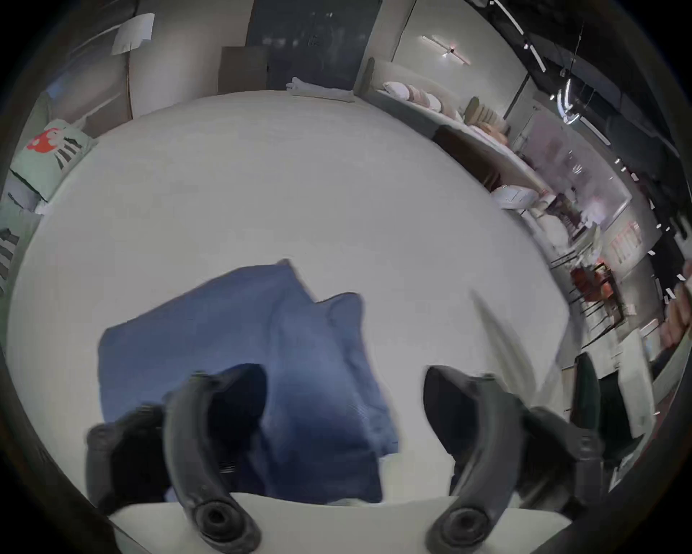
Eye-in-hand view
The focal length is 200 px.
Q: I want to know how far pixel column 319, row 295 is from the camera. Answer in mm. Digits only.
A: 197
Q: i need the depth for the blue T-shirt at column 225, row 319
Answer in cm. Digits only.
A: 15.8
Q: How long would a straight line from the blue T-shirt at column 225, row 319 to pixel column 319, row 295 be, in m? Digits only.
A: 0.091
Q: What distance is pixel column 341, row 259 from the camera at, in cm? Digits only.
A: 22.7
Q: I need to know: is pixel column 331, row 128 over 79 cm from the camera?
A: No.
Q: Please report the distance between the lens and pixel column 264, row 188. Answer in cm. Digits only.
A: 26.2
